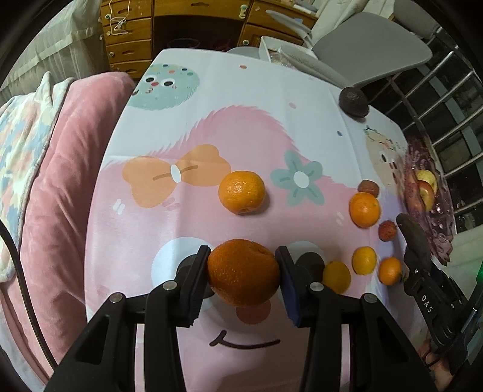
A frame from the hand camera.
I'm wondering whether the large orange is less wide than 2 centimetres.
nope
